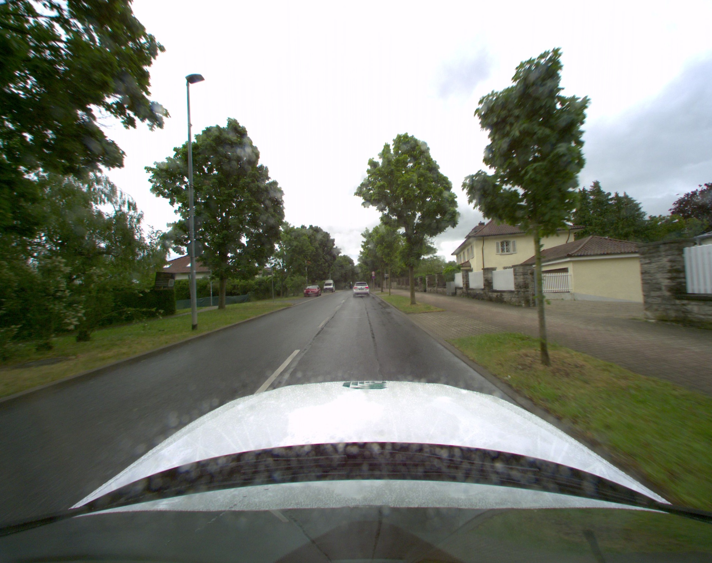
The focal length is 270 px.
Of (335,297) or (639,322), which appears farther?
(335,297)

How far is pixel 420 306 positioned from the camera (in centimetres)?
1345

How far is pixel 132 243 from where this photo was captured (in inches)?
563

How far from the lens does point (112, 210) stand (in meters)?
13.6

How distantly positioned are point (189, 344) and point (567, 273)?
24.3 m

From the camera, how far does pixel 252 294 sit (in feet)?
110

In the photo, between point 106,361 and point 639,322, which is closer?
point 106,361

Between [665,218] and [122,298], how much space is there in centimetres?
6743

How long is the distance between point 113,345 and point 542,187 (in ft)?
31.7

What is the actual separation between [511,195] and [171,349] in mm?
7938

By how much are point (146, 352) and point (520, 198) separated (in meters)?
7.89

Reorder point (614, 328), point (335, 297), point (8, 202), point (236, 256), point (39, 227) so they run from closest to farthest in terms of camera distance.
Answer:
point (8, 202) < point (614, 328) < point (39, 227) < point (236, 256) < point (335, 297)

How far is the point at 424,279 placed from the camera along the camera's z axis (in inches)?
1293

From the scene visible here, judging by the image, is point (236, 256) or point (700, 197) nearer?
point (236, 256)

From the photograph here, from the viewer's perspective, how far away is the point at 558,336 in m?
5.64

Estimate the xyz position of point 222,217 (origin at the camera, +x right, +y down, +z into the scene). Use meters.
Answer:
(-8.93, -3.96, 17.21)

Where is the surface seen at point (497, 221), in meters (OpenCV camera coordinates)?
(2.66, -1.11, 5.17)

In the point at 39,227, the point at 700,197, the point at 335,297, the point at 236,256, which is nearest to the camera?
the point at 39,227

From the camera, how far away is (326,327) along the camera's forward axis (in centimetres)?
872

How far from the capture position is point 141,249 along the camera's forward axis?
1475cm

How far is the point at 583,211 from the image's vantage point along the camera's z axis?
4755 centimetres

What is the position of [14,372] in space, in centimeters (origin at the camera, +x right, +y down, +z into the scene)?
(-587, 155, 451)

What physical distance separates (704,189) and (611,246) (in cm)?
4814
